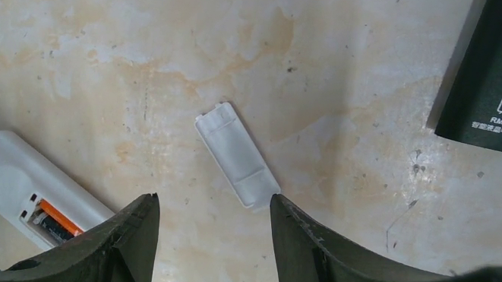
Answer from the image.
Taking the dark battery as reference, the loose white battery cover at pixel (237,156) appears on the right side in the photo.
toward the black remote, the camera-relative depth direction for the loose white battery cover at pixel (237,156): closer
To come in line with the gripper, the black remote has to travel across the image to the left.
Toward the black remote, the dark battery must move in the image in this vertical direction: up.
